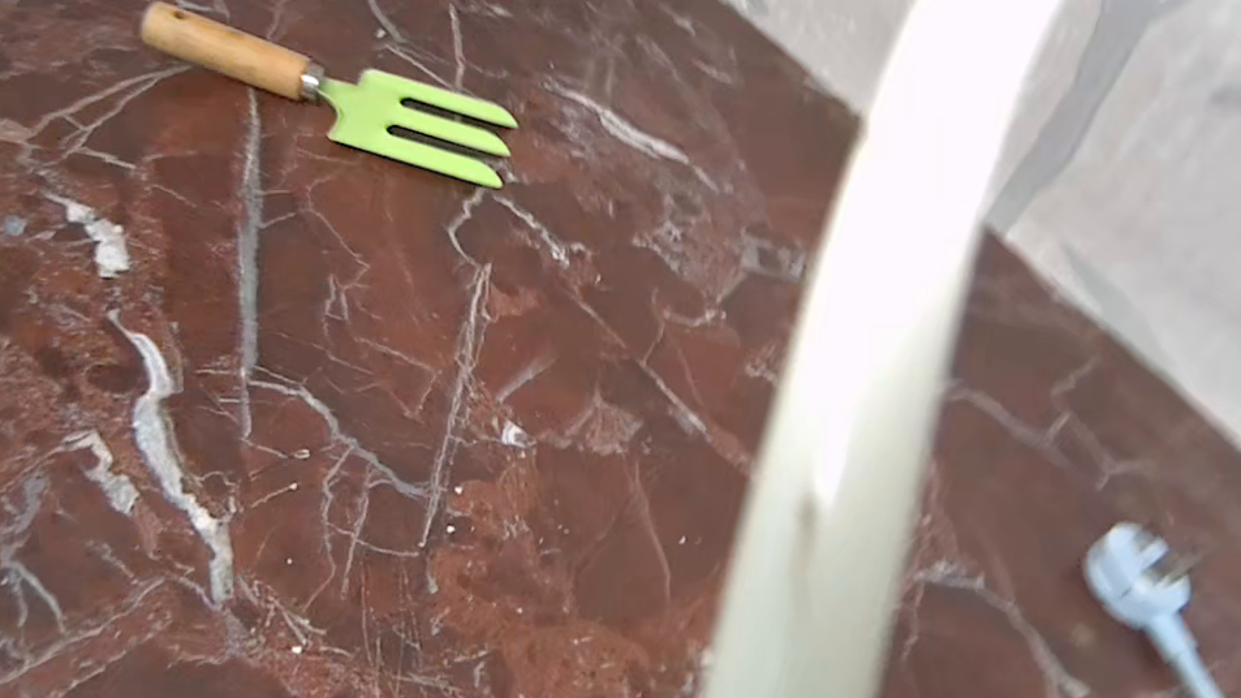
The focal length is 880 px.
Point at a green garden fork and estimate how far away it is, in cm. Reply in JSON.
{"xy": [380, 120], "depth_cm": 46.4}
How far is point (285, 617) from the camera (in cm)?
28.1
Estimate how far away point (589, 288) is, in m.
0.426
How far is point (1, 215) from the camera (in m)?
0.361
